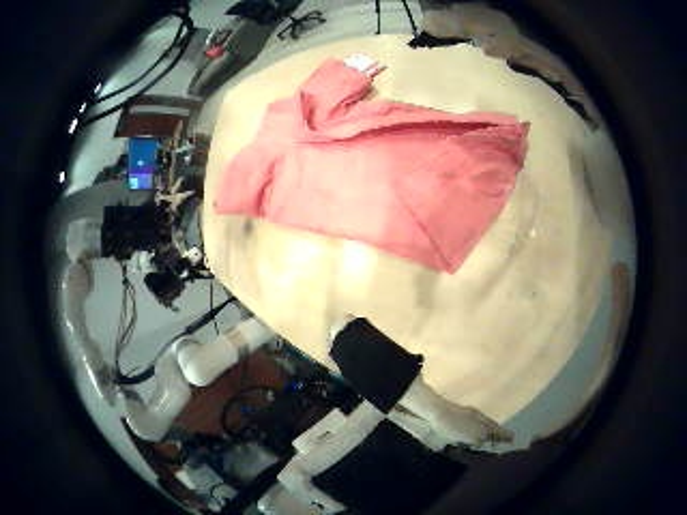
**Question:** Find the real distance, not the image one, between the point at (338, 149) and the point at (323, 234). Use cm.
**Answer:** about 14.3 cm

**Question:** Camera distance of the point at (323, 234), in cm?
**Answer:** about 28.2 cm

**Question:** How far does the point at (301, 185) lie from the point of view of this shot, in cm?
**Answer:** about 25.1 cm

**Question:** Tell me how far into the scene the point at (424, 312) sits, measured from the camera. Use cm.
**Answer:** about 22.4 cm

**Question:** Determine whether the point at (288, 331) or the point at (421, 146) is closer to the camera.
**Answer:** the point at (421, 146)

**Question:** Work out how far the point at (288, 331) is from the point at (245, 116). Use cm.
**Answer:** about 61.3 cm

**Question:** Depth of the point at (338, 149) from the viewer, in cm?
**Answer:** about 22.2 cm

